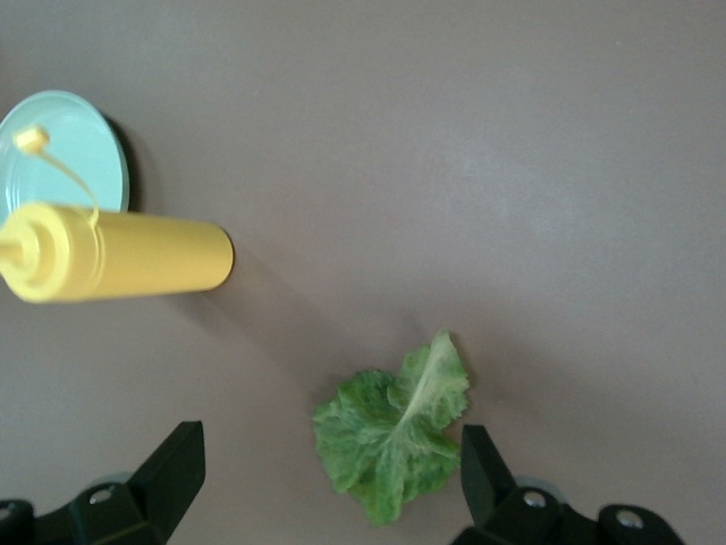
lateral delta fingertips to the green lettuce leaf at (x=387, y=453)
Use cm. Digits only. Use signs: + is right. 3.0
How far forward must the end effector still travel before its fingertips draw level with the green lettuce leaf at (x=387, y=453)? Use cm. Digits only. 17.5
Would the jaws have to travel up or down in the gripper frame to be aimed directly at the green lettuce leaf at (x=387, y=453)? down
